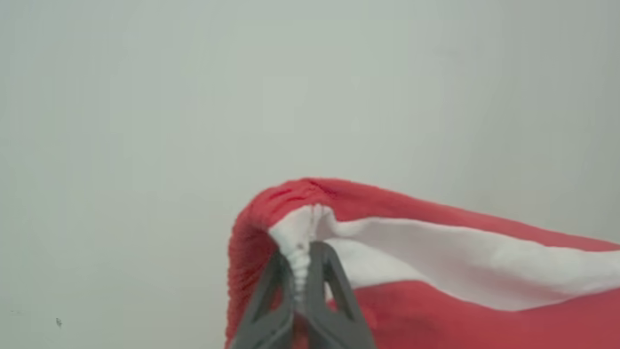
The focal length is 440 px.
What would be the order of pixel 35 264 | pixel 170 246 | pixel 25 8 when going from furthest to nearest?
pixel 170 246 > pixel 35 264 > pixel 25 8

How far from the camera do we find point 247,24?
374 mm

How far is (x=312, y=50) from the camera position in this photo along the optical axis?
41.0cm

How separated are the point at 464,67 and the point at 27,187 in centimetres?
45.6

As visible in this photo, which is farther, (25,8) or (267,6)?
(267,6)

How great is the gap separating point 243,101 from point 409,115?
0.195 meters

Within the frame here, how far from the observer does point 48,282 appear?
0.342 metres

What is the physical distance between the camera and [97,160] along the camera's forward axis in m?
0.340

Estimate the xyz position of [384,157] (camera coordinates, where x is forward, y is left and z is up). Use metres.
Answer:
(0.489, -0.082, 0.017)

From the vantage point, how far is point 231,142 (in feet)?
1.291

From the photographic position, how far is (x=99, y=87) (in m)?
0.328

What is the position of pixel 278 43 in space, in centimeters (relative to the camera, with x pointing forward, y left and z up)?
(39.3, 2.7, 11.4)

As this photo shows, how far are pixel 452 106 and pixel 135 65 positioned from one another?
0.356 m

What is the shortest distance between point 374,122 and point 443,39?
12.0 centimetres

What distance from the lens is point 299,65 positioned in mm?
407

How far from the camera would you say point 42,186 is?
324mm
